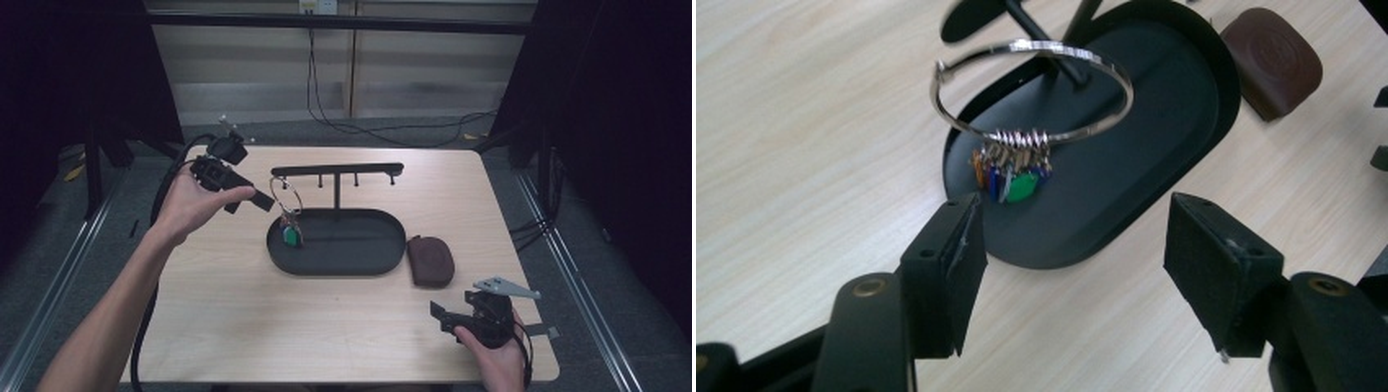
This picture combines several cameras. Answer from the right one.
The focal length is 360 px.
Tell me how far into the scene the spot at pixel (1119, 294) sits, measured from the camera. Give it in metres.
approximately 0.296m
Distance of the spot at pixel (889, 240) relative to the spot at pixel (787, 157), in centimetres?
approximately 9.7cm
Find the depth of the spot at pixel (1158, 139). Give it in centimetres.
approximately 32.8cm
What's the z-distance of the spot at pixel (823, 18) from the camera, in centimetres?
approximately 28.5cm
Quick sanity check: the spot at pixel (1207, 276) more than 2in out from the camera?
yes
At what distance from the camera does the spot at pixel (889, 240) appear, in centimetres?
approximately 26.5cm
